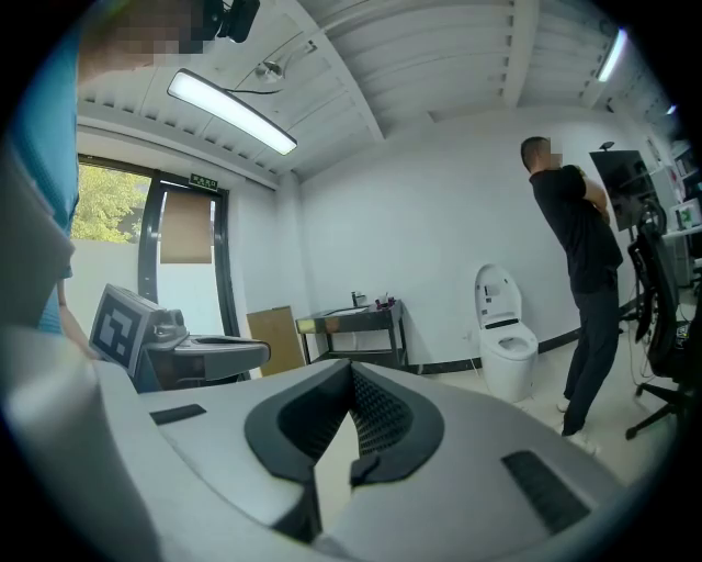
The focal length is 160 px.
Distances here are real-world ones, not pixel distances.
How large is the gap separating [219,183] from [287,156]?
97.2 cm

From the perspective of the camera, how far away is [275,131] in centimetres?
111.3

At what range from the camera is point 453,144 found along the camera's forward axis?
4.521 feet

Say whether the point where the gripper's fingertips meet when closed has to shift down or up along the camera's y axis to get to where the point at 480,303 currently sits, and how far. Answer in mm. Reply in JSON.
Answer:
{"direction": "down", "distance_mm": 206}

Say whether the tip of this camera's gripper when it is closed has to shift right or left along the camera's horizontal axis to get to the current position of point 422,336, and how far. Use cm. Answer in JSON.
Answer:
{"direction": "right", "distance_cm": 78.9}

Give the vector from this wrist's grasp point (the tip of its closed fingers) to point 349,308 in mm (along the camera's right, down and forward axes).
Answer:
(20, 331, 1730)

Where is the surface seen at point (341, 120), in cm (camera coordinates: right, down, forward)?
(-7.4, -177.6, 149.9)

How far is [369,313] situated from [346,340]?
85.9cm

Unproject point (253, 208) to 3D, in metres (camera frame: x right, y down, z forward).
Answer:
(-1.229, -0.871, 1.916)

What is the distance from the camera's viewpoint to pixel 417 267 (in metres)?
1.623

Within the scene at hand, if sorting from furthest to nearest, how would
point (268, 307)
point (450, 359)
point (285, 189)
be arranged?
point (285, 189)
point (268, 307)
point (450, 359)

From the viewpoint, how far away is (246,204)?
181.2 centimetres

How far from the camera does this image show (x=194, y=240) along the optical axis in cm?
146.8

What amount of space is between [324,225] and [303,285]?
824 mm

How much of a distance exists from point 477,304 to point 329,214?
1930 millimetres

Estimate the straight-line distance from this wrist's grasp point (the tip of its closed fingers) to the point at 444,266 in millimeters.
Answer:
1701

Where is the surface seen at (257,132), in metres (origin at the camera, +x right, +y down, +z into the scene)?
(-0.782, -1.226, 1.058)

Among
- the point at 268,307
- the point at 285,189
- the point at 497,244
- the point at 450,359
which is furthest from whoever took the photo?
the point at 285,189

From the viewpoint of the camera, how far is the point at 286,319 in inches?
78.88

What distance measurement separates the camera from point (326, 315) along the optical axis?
161.0 centimetres

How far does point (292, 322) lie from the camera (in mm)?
2078

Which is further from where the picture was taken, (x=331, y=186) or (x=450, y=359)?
(x=331, y=186)

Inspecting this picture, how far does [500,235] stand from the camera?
1246 mm

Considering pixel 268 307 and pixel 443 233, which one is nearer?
pixel 443 233

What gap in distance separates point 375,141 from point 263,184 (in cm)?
166.7

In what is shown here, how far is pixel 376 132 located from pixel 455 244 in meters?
1.560
